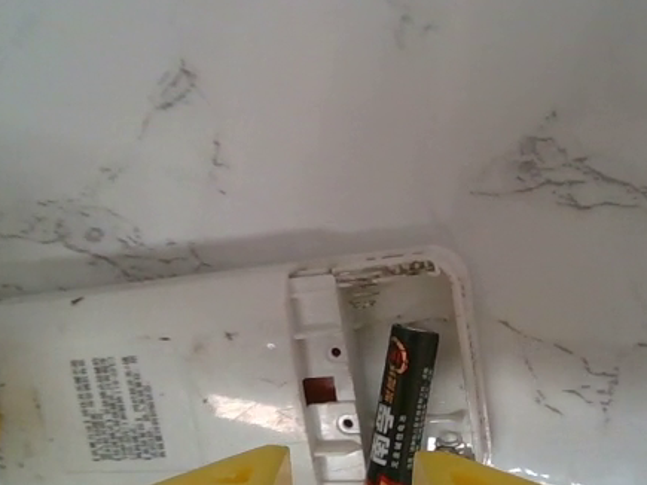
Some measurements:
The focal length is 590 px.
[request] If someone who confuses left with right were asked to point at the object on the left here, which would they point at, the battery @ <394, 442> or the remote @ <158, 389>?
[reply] the battery
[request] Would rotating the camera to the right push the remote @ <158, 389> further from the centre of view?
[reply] yes
